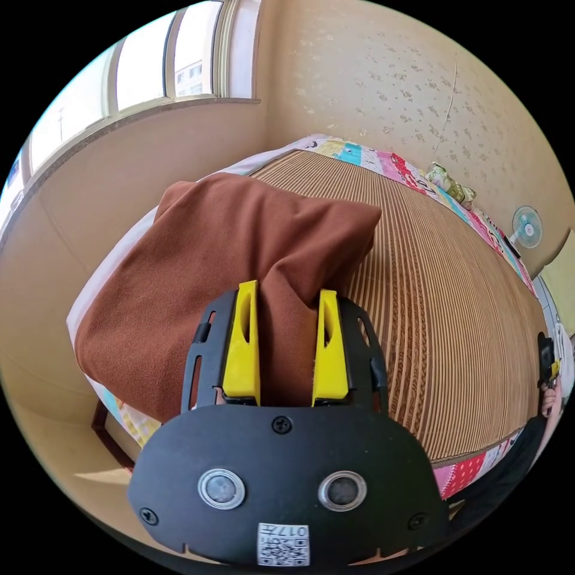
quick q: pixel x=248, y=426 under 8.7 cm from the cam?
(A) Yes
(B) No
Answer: (A) Yes
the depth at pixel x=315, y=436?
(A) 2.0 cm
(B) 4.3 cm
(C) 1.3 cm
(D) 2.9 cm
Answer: (B) 4.3 cm
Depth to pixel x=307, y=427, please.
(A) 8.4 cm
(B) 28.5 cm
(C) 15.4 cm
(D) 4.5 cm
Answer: (D) 4.5 cm
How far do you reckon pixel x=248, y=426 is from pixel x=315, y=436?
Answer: 2.2 cm
